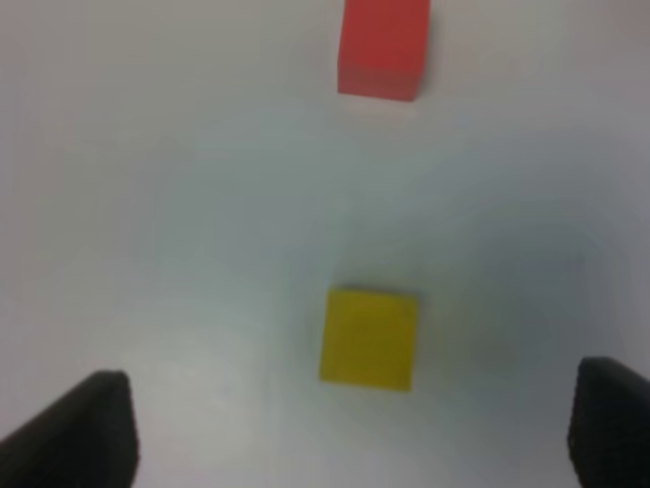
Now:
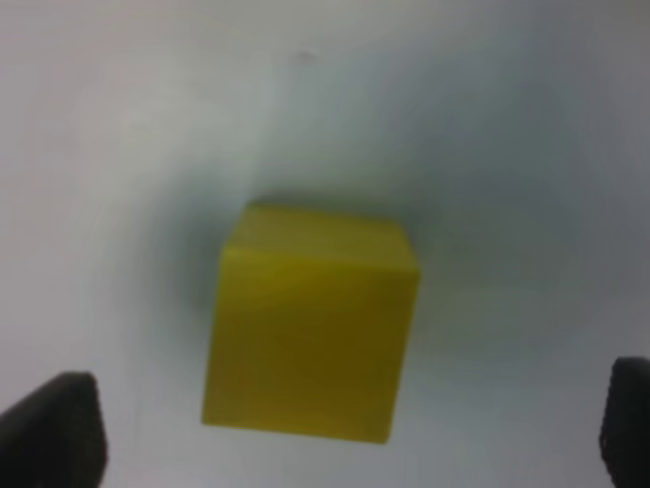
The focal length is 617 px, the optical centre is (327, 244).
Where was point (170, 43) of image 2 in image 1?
[295, 219]
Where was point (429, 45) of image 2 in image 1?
[412, 216]
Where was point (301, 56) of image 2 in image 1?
[354, 222]
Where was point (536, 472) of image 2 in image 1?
[495, 446]
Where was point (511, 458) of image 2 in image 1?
[479, 437]
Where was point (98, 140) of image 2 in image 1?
[259, 262]
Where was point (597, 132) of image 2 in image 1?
[497, 254]
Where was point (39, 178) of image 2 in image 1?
[230, 280]
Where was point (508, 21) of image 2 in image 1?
[447, 206]
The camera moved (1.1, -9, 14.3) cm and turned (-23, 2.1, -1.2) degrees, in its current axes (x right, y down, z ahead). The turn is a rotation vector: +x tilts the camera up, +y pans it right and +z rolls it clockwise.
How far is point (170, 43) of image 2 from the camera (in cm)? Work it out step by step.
Match in image 1: (295, 219)
Lens distortion: small
With the camera's turn undone = (295, 219) rotated by (23, -2.1, 1.2) degrees = (271, -49)
Disparity in x = 271 − 170 = 101 px
Pixels from centre = 271 − 327 = -56 px
Depth = (focal length × move right − pixels from centre × move ahead) ÷ disparity = (617 × 1.1 − (-56) × 14.3) ÷ 101 = (678.7 − (-800.8)) ÷ 101 = 1479.5 ÷ 101 = 14.6 cm
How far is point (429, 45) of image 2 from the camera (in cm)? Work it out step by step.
Match in image 1: (412, 216)
Lens distortion: small
With the camera's turn undone = (412, 216) rotated by (23, -2.1, 1.2) degrees = (400, -49)
Disparity in y = -49 − 45 = -94 px
Pixels from centre = -49 − 244 = -293 px
Depth = (focal length × move down − pixels from centre × move ahead) ÷ disparity = (617 × (-9) − (-293) × 14.3) ÷ (-94) = (-5553 − (-4189.9)) ÷ (-94) = -1363.1 ÷ (-94) = 14.5 cm
